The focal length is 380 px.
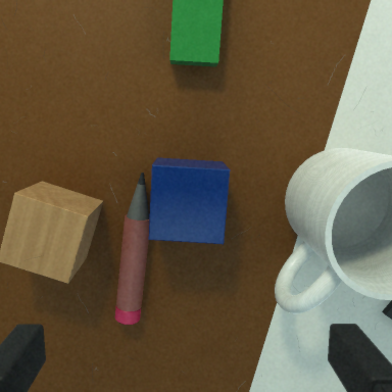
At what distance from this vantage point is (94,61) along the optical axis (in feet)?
0.785

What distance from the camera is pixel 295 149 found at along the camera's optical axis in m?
0.254

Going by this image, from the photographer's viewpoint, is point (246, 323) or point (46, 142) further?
point (246, 323)

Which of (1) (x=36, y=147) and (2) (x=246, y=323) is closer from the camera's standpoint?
(1) (x=36, y=147)

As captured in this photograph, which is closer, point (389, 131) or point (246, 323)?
point (389, 131)

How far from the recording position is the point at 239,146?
0.252 meters

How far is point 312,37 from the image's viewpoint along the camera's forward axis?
0.241 metres

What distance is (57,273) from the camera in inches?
8.68

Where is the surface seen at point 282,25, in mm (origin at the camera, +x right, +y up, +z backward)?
(53, 105, -239)

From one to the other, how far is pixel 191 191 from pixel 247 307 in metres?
0.110

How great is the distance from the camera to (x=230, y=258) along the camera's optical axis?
26.7 centimetres

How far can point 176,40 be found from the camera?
22.2cm

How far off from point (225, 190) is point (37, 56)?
14.5 cm

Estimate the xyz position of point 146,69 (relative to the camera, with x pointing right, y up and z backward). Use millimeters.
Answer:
(-31, 80, -241)

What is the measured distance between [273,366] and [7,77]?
271 mm

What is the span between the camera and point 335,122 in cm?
25.1

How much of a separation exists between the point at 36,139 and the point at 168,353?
177mm

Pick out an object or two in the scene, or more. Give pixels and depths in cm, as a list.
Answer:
- marker [133, 257]: 24.7 cm
- mug [366, 226]: 26.1 cm
- block [188, 200]: 21.4 cm
